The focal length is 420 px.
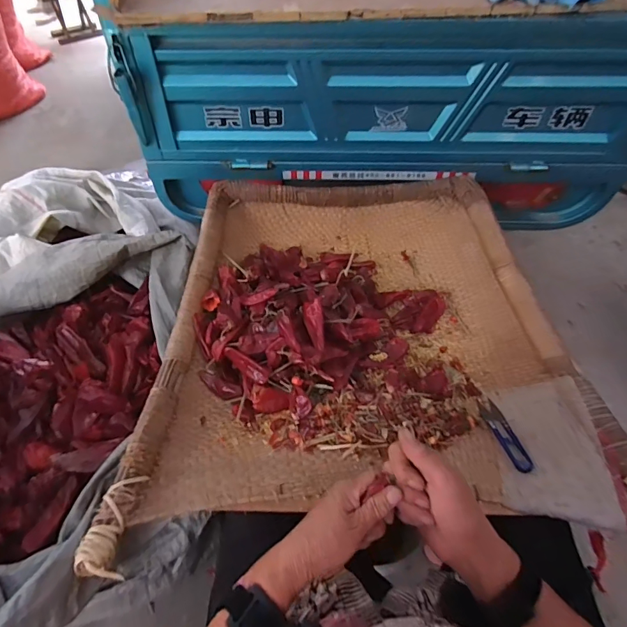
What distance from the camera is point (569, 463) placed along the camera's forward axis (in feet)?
1.912

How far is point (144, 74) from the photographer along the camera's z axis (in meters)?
0.743

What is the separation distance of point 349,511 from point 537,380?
399 millimetres

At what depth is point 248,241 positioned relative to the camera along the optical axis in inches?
34.30

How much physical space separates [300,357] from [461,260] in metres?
0.397

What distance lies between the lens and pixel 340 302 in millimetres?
764

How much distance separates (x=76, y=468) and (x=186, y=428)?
156 millimetres

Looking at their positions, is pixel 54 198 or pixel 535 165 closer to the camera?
pixel 535 165

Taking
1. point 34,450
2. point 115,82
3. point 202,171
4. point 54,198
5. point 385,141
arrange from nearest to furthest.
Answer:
point 34,450 < point 115,82 < point 385,141 < point 202,171 < point 54,198

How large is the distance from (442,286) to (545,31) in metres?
0.560

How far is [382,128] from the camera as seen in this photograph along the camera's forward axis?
0.867 meters

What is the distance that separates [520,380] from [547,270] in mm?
1048

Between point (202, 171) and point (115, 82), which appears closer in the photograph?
point (115, 82)

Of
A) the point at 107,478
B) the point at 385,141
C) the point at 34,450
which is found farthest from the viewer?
the point at 385,141

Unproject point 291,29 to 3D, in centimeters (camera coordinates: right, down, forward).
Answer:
(-3.8, -50.1, 68.0)

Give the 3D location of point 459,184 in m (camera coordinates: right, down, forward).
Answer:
(0.305, -0.273, 0.869)

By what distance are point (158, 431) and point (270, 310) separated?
0.255m

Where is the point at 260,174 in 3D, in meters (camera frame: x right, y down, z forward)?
(-0.128, -0.338, 0.973)

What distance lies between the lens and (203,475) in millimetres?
566

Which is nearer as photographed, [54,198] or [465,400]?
[465,400]

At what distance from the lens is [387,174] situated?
94.8 centimetres

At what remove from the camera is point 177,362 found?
0.637m

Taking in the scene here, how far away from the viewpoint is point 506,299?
29.48 inches
